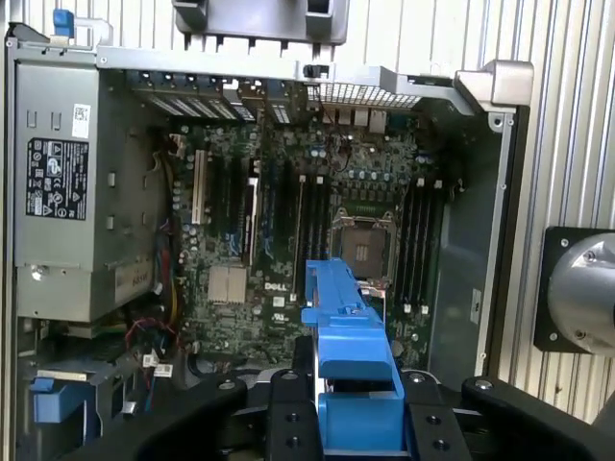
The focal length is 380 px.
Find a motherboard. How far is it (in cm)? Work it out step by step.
Location: (272, 197)
Opposite edges: (179, 246), (437, 241)
Span in the image = √((437 − 179)² + (246 − 241)²) = 258 px
Actual span ≈ 31.3 cm
Distance from the camera = focal length × actual span ÷ span in the image = 380 × 31.3 ÷ 258 = 46.1 cm
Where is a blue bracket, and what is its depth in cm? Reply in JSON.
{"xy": [361, 422], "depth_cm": 9.8}
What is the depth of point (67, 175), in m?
0.309
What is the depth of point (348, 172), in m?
0.447
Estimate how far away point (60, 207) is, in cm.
31.2
